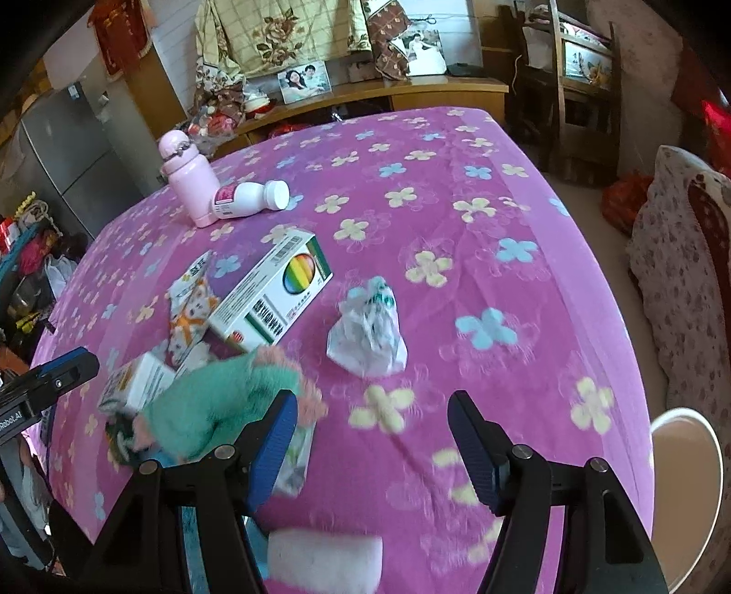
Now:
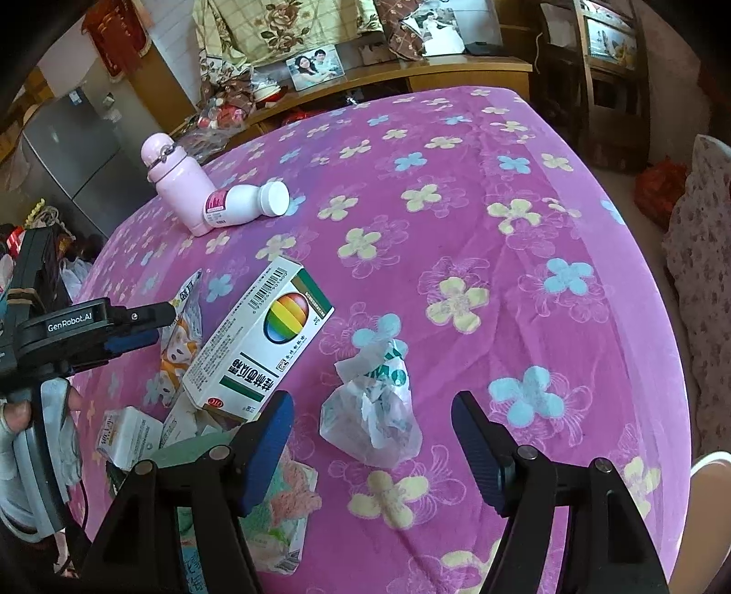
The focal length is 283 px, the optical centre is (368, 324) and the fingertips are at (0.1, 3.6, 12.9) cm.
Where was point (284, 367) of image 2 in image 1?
[292, 316]
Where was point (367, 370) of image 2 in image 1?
[366, 299]
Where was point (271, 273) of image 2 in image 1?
[289, 239]
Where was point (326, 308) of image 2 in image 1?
[327, 272]
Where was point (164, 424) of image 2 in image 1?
[176, 374]
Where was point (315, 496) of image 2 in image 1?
[322, 404]
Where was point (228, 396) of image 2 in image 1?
[247, 332]
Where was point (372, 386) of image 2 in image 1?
[368, 311]
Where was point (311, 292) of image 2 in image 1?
[318, 256]
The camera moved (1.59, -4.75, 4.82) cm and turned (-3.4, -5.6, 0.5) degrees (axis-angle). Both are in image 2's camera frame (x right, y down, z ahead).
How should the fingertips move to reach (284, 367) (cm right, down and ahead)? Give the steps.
In image 1: (292, 316)
Lens distortion: small
Corrected for the turn = (292, 316) rotated by (3.4, 5.6, -0.5) degrees = (321, 300)
Shift in y = 300 - 367 = -67 px
Pixels from centre = 300 - 324 = -24 px
Depth = (focal length × move down - pixels from centre × move ahead) / shift = (283 × (-4.75) - (-24) × 4.82) / (-67) = (-1344.25 - (-115.68)) / (-67) = -1228.57 / (-67) = 18.3 cm
Right of the camera ≈ -5.6 cm
Down from the camera ≈ 2.9 cm
From the fingertips = (right, down, depth) - fingertips = (-5.6, 2.9, 18.3) - (0.1, 3.6, 12.9) = (-5.7, -0.7, 5.4) cm
Between the fingers? no
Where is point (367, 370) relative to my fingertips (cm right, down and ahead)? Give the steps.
In image 1: (366, 299)
Lens distortion: small
Corrected for the turn = (366, 299) rotated by (3.4, 5.6, -0.5) degrees = (394, 282)
Shift in y = 282 - 370 = -88 px
Pixels from centre = 282 - 324 = -42 px
Depth = (focal length × move down - pixels from centre × move ahead) / shift = (283 × (-4.75) - (-42) × 4.82) / (-88) = (-1344.25 - (-202.44)) / (-88) = -1141.81 / (-88) = 13.0 cm
Right of the camera = (x - centre x) × depth / focal length = (367 - 368) × 13.0 / 283 = 0.0 cm
Down from the camera = (y - centre y) × depth / focal length = (370 - 324) × 13.0 / 283 = 2.1 cm
From the fingertips = (right, down, depth) - fingertips = (0.0, 2.1, 13.0) - (0.1, 3.6, 12.9) = (-0.1, -1.5, 0.1) cm
Between the fingers? maybe
